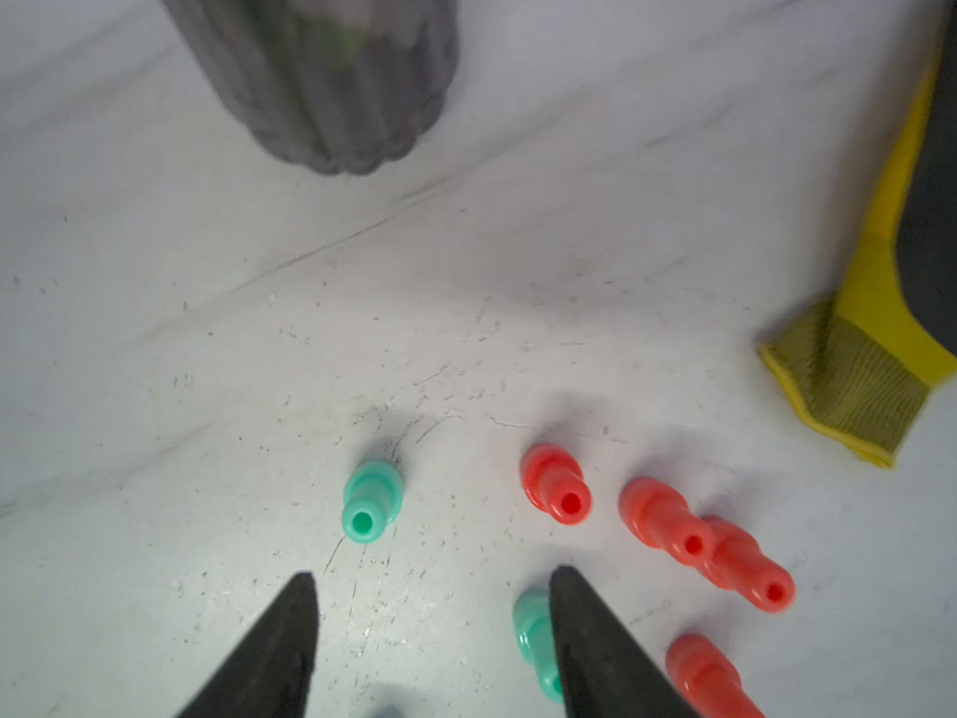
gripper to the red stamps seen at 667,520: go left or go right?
Right.
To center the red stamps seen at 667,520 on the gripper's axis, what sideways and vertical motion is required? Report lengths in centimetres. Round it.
9cm right / 4cm down.
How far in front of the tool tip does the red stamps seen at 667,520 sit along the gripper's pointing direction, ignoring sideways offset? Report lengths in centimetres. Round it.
6cm.
